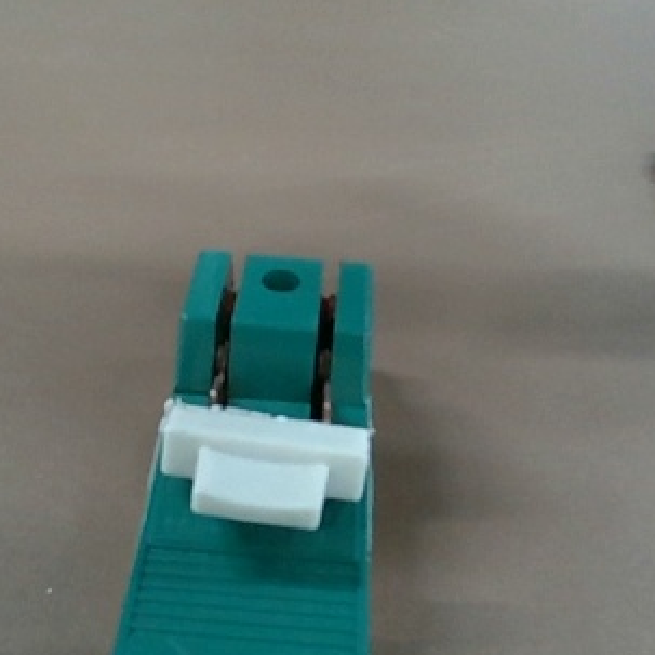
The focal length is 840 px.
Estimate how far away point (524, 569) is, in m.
0.193
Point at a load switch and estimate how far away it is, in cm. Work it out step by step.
Pixel: (249, 560)
Endpoints: (145, 503), (372, 521)
Apparent size = √((372 - 145)² + (521 - 503)²) = 228 px
Real size ≈ 4.4 cm
Distance = focal length × real size / apparent size = 840 × 4.4 / 228 = 16.2 cm
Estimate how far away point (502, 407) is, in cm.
23.3
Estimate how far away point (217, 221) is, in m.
0.300
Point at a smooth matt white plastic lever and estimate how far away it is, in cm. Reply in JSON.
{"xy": [264, 461], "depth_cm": 15.6}
